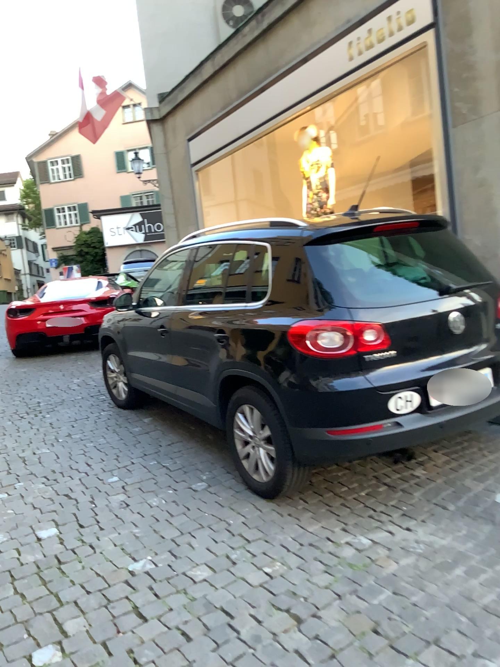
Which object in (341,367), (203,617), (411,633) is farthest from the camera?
(341,367)

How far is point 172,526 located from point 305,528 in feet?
2.36

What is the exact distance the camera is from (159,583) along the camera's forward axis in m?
2.46

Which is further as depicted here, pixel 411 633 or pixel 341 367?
pixel 341 367

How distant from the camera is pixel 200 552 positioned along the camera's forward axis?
2.71m

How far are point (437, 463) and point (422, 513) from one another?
69 centimetres

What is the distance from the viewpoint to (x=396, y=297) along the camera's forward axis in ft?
9.48

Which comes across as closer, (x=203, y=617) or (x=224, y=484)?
(x=203, y=617)

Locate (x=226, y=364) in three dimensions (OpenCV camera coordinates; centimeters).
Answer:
(-14, 24, 346)

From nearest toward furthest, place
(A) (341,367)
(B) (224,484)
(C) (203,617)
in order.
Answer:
(C) (203,617), (A) (341,367), (B) (224,484)

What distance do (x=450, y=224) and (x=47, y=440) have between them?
12.1ft

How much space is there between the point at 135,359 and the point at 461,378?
112 inches

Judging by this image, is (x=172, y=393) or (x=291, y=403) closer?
(x=291, y=403)

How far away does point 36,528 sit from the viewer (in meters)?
3.04

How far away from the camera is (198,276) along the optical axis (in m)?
4.03

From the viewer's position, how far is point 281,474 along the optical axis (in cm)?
319

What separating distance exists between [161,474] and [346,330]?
5.64 ft

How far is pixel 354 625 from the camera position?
210 cm

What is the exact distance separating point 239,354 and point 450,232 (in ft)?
6.95

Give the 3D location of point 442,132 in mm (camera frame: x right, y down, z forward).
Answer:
(1472, -1467, 4195)

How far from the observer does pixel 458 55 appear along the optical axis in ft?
13.1

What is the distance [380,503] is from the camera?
310cm

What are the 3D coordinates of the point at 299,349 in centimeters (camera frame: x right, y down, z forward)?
(26, 12, 287)
